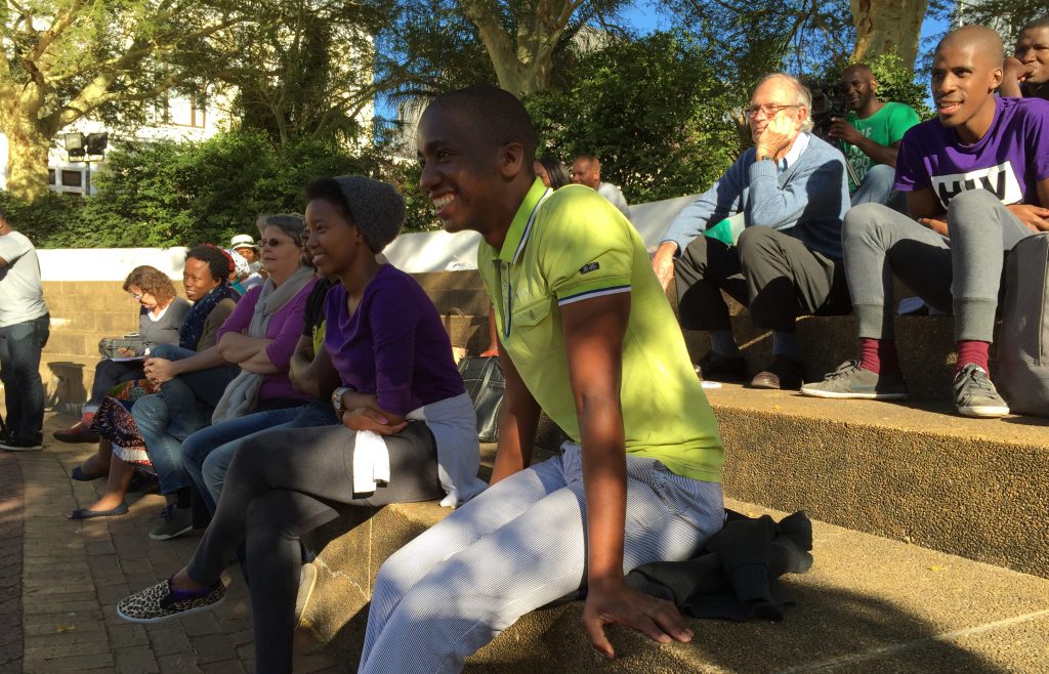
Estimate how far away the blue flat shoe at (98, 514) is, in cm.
587.5
